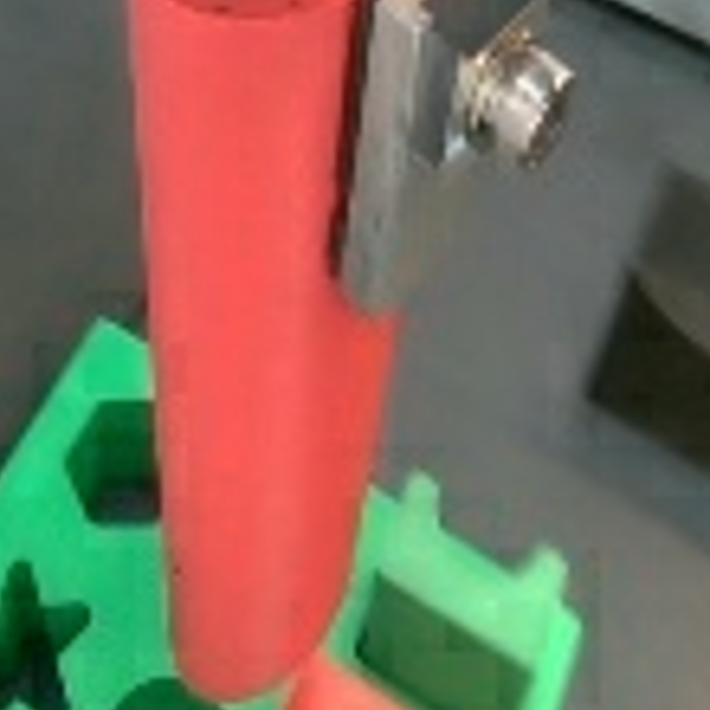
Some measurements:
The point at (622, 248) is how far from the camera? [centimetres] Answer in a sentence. The depth of the point at (622, 248) is 57.8 centimetres.
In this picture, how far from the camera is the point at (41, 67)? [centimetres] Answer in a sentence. The range from the camera to the point at (41, 67) is 48.1 centimetres.
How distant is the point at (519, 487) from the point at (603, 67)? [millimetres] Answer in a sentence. distance from the point at (603, 67) to the point at (519, 487) is roughly 245 millimetres
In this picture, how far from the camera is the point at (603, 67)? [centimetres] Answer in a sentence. Seen from the camera, the point at (603, 67) lies at a depth of 64.7 centimetres.
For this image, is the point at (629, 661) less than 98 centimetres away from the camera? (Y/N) Y
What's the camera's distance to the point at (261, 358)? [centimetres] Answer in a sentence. In camera coordinates, the point at (261, 358) has a depth of 16.6 centimetres.
